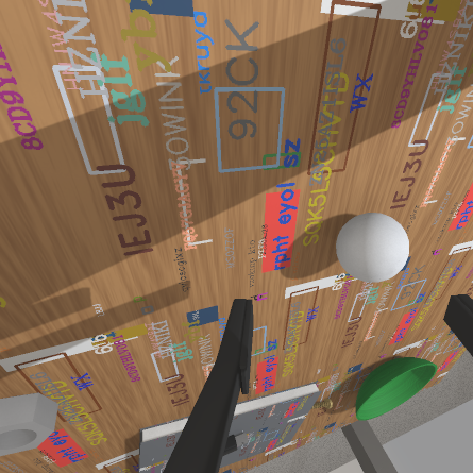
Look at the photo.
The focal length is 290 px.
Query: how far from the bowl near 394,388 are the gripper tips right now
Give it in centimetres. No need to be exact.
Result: 38 cm.
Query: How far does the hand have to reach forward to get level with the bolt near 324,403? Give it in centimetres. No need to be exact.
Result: 15 cm.
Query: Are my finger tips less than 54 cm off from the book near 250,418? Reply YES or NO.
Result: YES.
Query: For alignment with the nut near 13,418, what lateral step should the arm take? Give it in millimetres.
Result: Left by 173 mm.
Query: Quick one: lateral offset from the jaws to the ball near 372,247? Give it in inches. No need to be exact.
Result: Right by 1 in.
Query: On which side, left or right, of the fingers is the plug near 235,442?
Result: Left.
